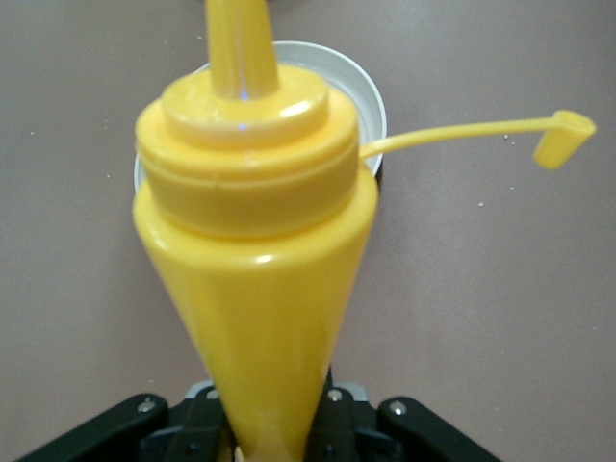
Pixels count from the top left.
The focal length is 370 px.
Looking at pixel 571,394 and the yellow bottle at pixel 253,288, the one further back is pixel 571,394.
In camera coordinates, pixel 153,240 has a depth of 7.8 centimetres.
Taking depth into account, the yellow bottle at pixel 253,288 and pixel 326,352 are 3.7 centimetres apart.
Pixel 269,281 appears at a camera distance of 7.8 centimetres.
